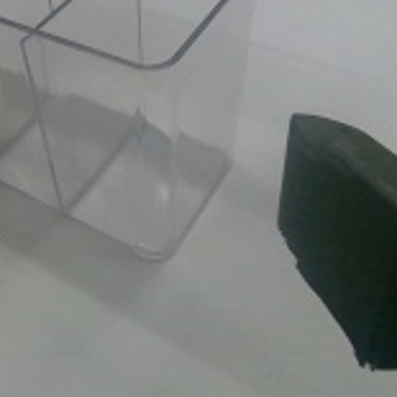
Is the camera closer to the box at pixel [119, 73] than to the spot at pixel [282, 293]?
Yes
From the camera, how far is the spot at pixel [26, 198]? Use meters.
0.210m
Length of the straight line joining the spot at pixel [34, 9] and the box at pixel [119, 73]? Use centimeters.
9.9cm
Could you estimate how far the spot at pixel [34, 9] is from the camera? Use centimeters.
20.7cm
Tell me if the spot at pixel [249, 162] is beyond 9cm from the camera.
Yes
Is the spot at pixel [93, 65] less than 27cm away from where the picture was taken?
Yes
